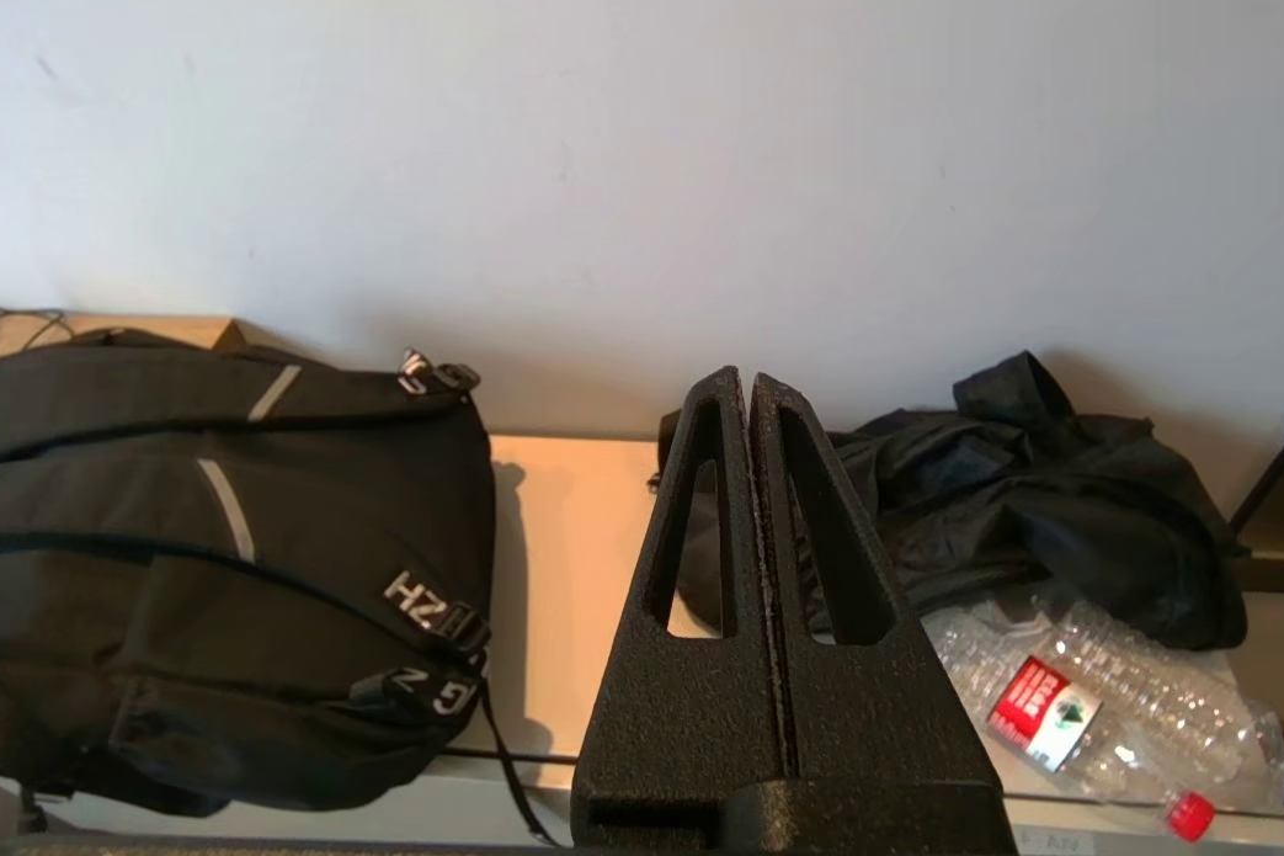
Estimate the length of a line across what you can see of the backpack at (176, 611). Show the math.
Real size ≈ 30.9 cm
Edges: (151, 808), (211, 347)
Apparent size = sqrt((211 - 151)^2 + (808 - 347)^2) = 465 px
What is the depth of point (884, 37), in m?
0.53
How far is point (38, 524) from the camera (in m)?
0.45
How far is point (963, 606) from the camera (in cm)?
64.3
